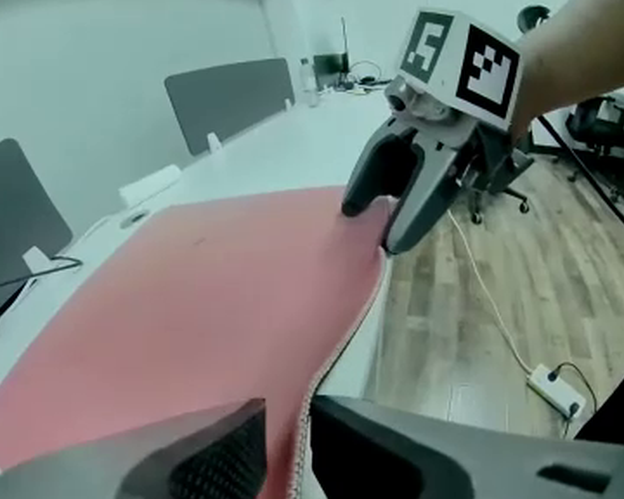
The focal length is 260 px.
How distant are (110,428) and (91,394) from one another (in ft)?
0.144

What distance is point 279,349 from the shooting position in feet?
0.572

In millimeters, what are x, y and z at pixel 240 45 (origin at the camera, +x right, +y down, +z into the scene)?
(-360, -1115, 1206)

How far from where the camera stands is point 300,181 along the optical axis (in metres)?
0.417

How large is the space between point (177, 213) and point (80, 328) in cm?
24.7

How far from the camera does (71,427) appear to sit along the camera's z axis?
129mm

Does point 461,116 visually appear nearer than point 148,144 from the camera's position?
Yes

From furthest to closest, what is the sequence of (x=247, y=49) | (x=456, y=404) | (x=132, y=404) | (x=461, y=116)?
(x=247, y=49) > (x=456, y=404) > (x=461, y=116) > (x=132, y=404)

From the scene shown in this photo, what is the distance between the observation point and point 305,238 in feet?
0.916

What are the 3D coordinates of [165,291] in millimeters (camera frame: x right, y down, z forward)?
(-153, 43, 247)

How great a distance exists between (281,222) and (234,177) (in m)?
0.251

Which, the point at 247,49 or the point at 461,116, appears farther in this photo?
the point at 247,49

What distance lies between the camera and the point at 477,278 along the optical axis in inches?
45.24

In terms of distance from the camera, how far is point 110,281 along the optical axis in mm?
285

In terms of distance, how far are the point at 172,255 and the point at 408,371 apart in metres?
0.889

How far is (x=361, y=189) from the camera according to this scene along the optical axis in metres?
0.274

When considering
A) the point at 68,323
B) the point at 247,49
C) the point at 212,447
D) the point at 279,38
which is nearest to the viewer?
the point at 212,447

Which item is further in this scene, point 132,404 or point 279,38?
point 279,38

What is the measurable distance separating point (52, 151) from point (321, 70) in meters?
1.602

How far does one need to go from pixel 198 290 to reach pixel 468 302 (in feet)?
3.779

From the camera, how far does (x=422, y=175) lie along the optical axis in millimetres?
204

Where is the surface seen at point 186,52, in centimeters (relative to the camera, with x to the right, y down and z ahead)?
(-50.6, -84.9, 90.3)

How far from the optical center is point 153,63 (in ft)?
2.541
